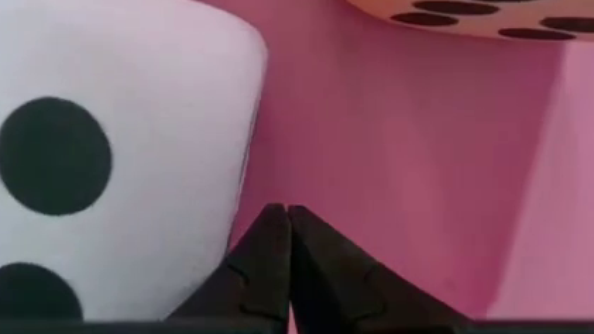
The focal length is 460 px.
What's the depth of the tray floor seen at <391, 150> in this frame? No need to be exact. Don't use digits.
One hundred forty-eight millimetres
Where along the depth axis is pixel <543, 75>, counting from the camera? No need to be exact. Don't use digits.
One hundred forty-seven millimetres
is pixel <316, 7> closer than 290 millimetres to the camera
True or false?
True
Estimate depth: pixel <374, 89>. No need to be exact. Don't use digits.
One hundred forty-four millimetres
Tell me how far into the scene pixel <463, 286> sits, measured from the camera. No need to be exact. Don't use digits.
One hundred fifty-seven millimetres
